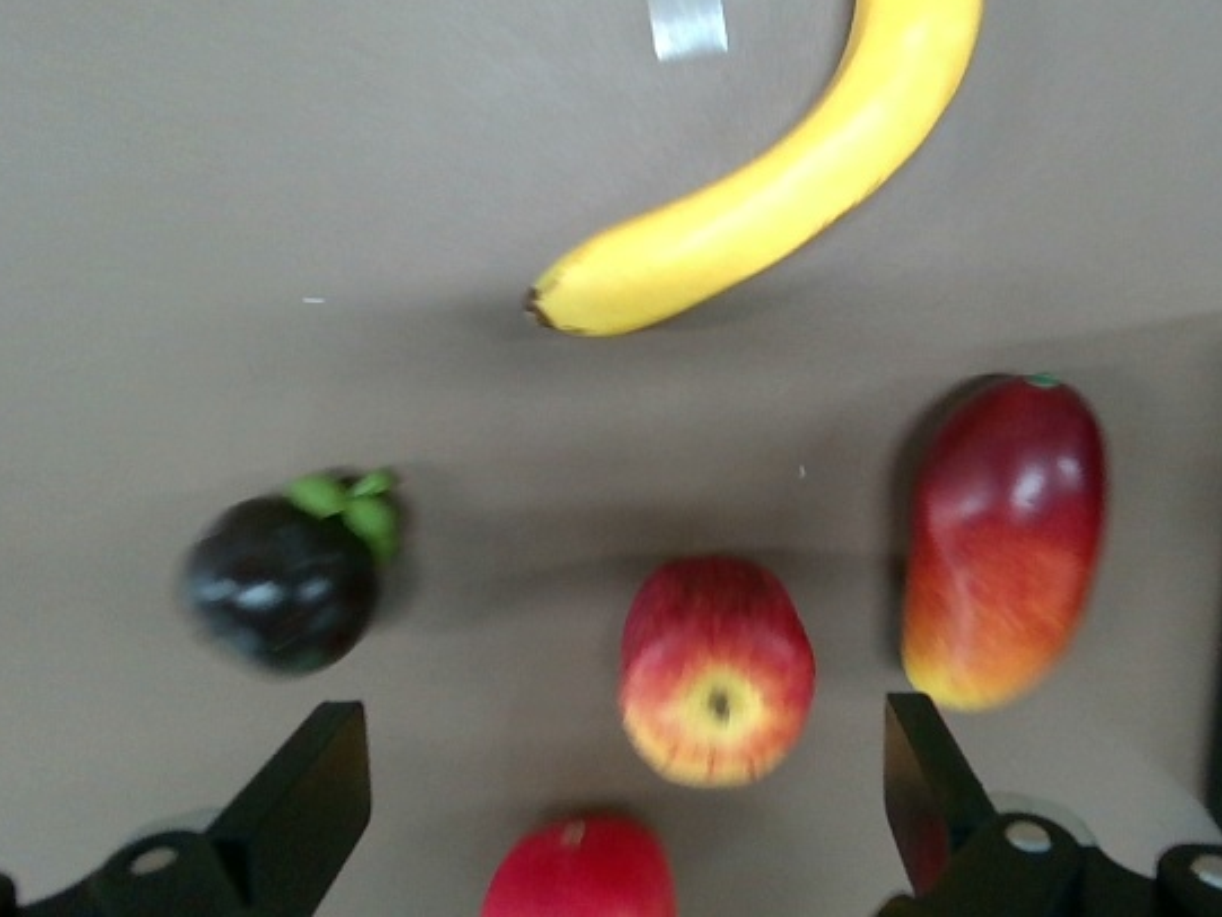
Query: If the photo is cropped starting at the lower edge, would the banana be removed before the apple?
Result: no
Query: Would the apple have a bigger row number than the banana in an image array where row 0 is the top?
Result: yes
